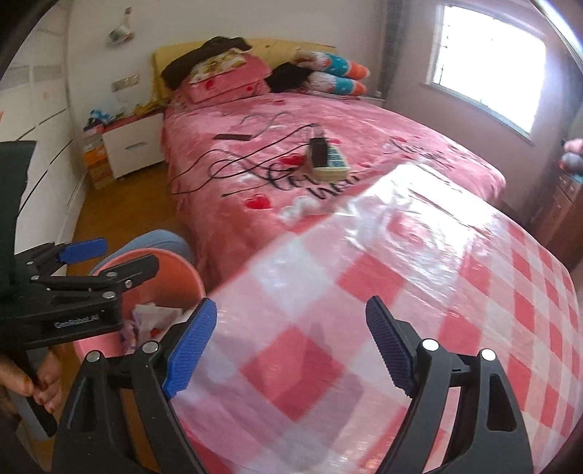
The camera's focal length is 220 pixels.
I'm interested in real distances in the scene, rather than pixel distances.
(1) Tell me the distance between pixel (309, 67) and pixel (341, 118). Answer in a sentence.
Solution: Measured point to point, pixel (309, 67) and pixel (341, 118) are 1029 millimetres apart.
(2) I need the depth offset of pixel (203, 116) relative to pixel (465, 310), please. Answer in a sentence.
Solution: The additional distance from the camera to pixel (203, 116), beyond pixel (465, 310), is 836 millimetres.
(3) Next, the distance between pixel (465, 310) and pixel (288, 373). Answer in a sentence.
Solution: The direct distance between pixel (465, 310) and pixel (288, 373) works out to 190 millimetres.
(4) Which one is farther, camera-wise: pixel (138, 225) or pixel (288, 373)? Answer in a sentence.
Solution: Depth comparison of pixel (138, 225) and pixel (288, 373): the farther is pixel (138, 225).
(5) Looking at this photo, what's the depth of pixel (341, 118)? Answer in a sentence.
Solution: In camera coordinates, pixel (341, 118) has a depth of 1035 millimetres.
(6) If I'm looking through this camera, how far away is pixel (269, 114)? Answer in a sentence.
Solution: From the lens, pixel (269, 114) is about 1019 millimetres away.
